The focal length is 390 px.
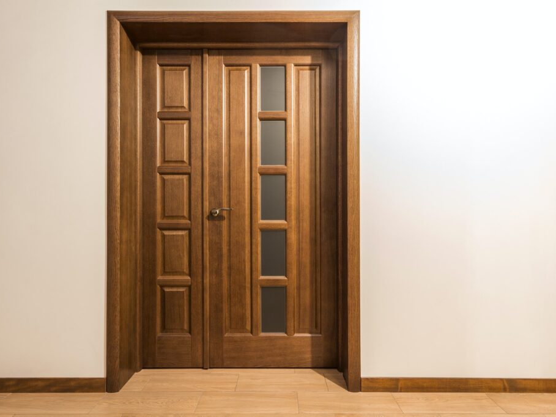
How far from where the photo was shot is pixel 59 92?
206cm

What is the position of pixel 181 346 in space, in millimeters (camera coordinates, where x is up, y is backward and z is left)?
(-822, -2307, 571)

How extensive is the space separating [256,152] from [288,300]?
90 cm

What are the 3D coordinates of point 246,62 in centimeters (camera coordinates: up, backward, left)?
(87, -229, 18)

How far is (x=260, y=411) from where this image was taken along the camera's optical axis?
71.6 inches

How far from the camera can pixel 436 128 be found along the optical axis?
2027 mm

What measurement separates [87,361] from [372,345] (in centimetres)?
151

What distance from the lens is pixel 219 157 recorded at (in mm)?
2301

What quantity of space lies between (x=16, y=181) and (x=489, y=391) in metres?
2.73

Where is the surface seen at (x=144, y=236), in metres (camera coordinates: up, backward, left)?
(-0.17, -2.32, 0.80)

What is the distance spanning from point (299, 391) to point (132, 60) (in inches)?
81.3

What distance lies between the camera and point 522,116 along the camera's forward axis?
2.01m

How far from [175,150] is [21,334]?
1.28 m

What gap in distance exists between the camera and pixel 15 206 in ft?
6.78

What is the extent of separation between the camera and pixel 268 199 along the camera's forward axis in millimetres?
2316

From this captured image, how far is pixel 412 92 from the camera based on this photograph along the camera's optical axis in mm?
2029

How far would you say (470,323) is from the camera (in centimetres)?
202

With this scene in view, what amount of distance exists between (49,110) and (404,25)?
1.93 metres
